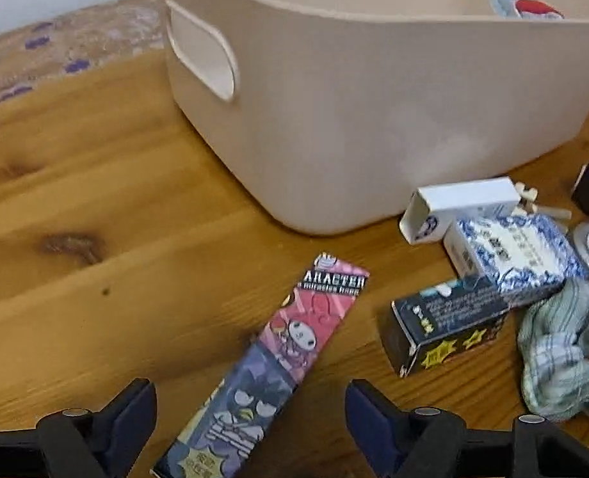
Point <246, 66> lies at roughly 0.182 m from the camera.
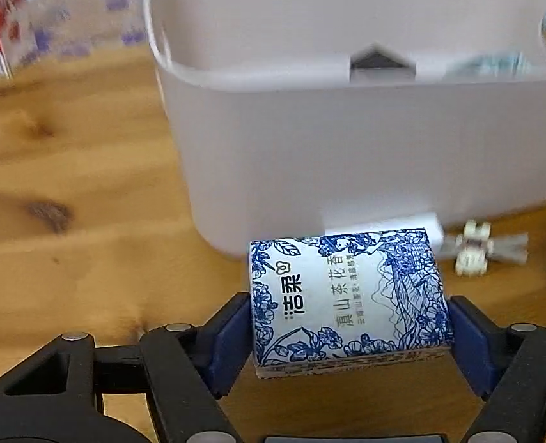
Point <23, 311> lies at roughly 0.232 m from the camera.
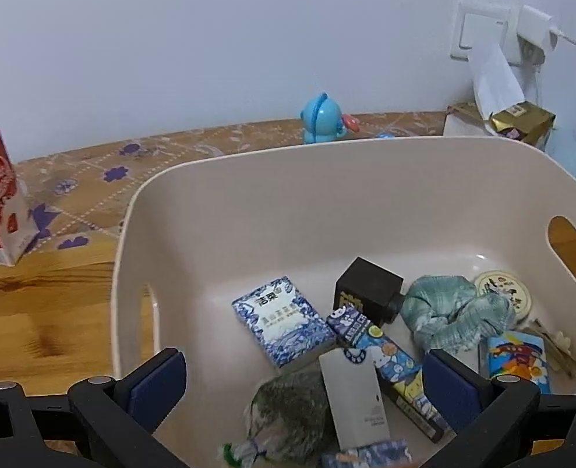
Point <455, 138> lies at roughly 0.294 m from the camera.
